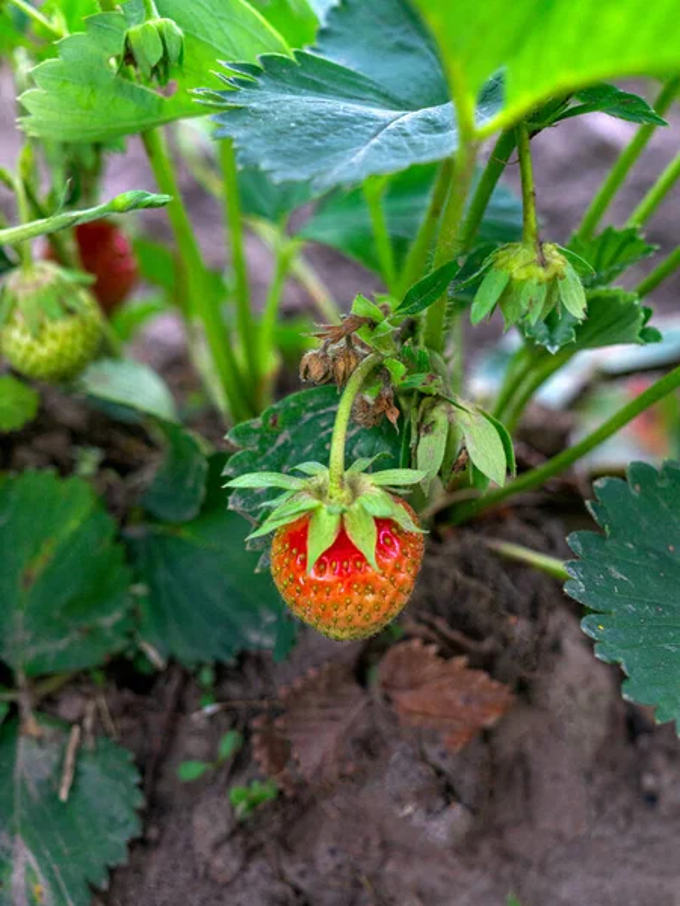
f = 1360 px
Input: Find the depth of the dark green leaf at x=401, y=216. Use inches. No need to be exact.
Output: Maybe 15 inches.
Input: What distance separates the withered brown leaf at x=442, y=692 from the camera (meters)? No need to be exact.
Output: 0.30 meters from the camera.
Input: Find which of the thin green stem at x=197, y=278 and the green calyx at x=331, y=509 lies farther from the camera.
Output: The more distant is the thin green stem.
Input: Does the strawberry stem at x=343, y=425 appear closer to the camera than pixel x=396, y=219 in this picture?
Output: yes
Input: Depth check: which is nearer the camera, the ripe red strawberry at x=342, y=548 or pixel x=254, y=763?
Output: The ripe red strawberry at x=342, y=548 is in front.
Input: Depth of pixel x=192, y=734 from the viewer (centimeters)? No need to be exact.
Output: Estimated at 32 centimeters.
